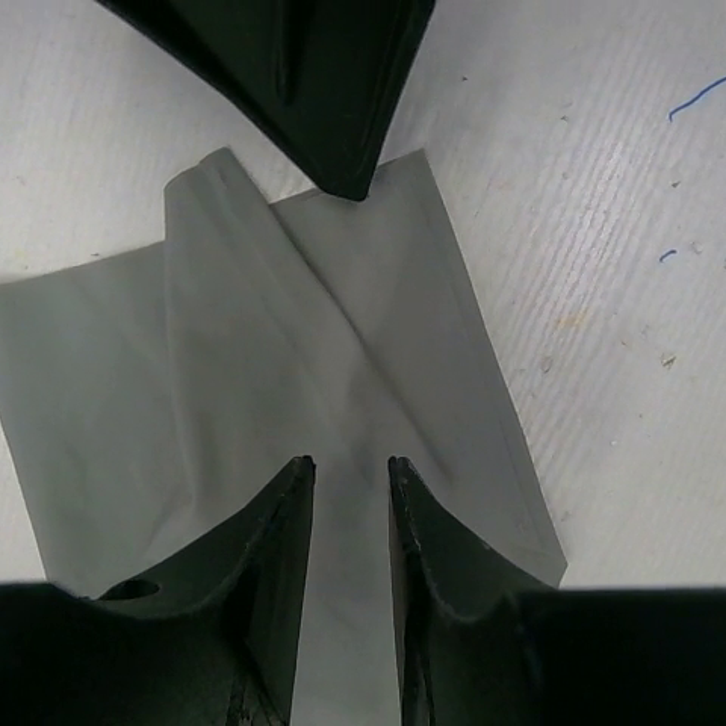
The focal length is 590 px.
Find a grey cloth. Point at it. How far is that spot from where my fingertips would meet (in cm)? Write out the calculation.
Where the fingertips would meet: pixel (352, 465), depth ≈ 14.8 cm
Grey cloth: pixel (161, 374), depth ≈ 18.7 cm
Ahead = object depth − fingertip depth = 18.7 − 14.8 = 3.9 cm
Right of the fingertips ≈ -6.3 cm
Down from the fingertips ≈ -2.2 cm
Straight-line distance = √(ahead² + right² + down²) = √(3.9² + (-6.3)² + (-2.2)²) = 7.7 cm
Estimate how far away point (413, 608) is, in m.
0.08
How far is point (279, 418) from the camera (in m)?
0.19
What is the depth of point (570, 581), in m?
0.19
